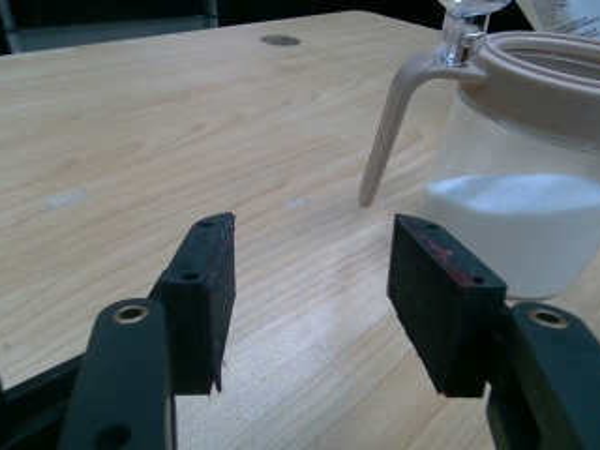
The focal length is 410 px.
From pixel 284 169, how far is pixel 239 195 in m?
0.041

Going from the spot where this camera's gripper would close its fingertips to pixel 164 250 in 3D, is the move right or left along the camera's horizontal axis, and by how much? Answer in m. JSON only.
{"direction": "left", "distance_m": 0.067}

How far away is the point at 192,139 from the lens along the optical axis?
0.277 m

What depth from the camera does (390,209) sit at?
23.4cm

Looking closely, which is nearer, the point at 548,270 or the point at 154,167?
the point at 548,270

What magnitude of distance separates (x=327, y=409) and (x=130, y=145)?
0.209 metres

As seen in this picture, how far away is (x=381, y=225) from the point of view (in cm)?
22.1

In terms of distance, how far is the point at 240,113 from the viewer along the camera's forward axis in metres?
0.317

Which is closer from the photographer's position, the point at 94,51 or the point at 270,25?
the point at 94,51

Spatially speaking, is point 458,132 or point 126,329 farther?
point 458,132

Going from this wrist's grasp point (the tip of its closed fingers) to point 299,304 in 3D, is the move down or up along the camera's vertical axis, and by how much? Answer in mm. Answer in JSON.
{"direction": "down", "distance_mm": 26}

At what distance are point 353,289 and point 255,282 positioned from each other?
0.043m

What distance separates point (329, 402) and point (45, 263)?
5.34 inches

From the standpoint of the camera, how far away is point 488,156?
0.162m

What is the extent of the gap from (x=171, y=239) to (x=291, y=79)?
246 millimetres

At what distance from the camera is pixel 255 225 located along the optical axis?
0.690 feet

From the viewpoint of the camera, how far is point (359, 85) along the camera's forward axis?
39.1cm

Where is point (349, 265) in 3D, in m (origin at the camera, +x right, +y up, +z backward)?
(0.023, -0.019, -0.195)

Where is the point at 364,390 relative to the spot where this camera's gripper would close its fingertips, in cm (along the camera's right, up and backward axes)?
(2.0, -5.1, -3.1)

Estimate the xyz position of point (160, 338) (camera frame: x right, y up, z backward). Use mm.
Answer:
(-22, -18, -62)

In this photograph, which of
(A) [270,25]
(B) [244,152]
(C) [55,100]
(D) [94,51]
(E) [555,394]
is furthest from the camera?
(A) [270,25]

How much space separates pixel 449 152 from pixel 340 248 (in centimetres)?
6.6

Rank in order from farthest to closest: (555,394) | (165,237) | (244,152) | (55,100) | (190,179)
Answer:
(55,100) → (244,152) → (190,179) → (165,237) → (555,394)

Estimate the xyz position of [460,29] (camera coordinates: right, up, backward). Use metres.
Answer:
(0.056, 0.069, -0.146)

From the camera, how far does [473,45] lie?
5.83 inches

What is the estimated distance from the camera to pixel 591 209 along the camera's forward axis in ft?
0.522

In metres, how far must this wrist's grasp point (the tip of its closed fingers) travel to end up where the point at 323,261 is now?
0.082
